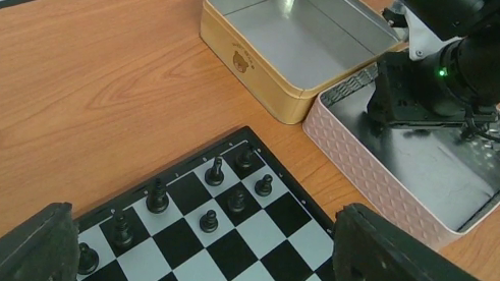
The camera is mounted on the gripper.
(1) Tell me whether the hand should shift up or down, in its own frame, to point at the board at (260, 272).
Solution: Down.
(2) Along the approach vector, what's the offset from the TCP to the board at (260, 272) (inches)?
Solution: Approximately 6 in.
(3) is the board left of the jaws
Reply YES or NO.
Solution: NO
